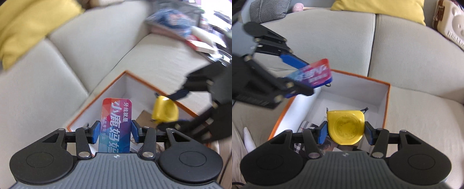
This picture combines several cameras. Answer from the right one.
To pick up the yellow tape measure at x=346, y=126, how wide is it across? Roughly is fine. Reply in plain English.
A grasp on the yellow tape measure at x=346, y=126 requires a jaw opening of about 4 centimeters.
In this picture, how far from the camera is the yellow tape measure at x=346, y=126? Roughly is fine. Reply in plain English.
In camera coordinates, the yellow tape measure at x=346, y=126 has a depth of 12 centimeters.
